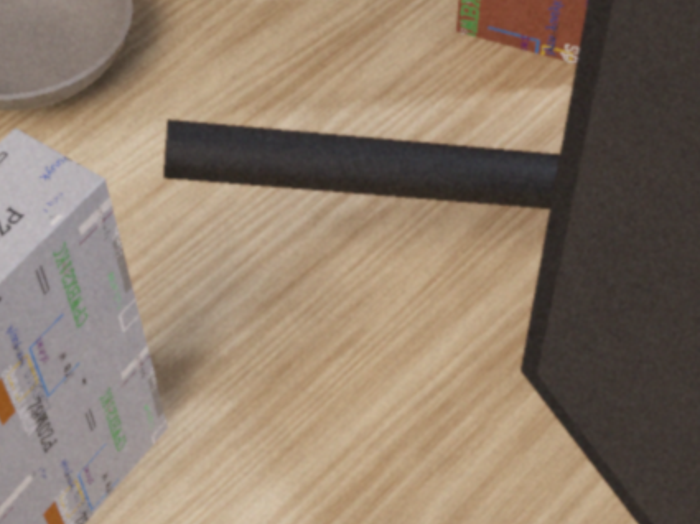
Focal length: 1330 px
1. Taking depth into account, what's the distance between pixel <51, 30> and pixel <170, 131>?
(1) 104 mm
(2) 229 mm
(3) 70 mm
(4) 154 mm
2
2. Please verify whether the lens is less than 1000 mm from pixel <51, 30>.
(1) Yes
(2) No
1
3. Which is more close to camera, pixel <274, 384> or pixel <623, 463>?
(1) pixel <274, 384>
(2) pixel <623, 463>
2
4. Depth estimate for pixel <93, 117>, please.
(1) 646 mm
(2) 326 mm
1
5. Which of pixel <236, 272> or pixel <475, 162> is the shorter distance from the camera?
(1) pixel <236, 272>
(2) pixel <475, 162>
2
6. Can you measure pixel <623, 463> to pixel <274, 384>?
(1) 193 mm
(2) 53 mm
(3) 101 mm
1
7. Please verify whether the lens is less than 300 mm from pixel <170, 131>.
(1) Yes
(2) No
2
